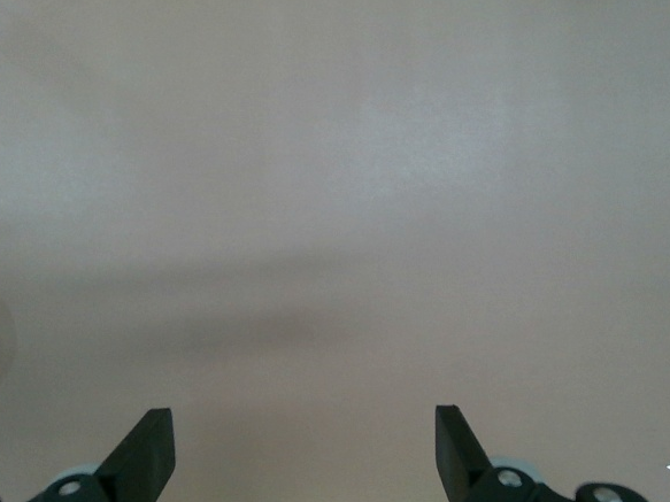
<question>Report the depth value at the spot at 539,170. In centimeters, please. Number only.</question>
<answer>60.7</answer>
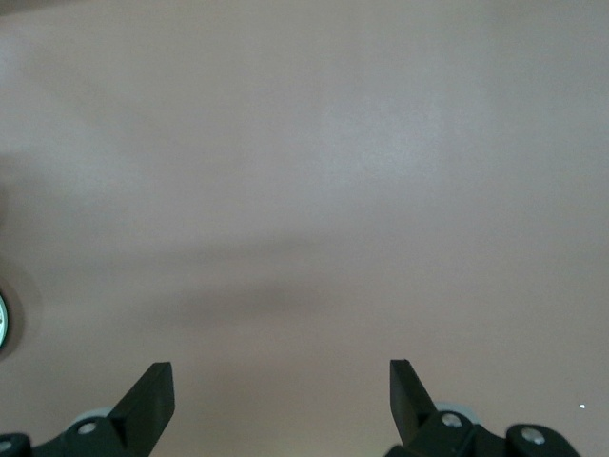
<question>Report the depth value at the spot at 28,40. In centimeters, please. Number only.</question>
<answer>61.6</answer>
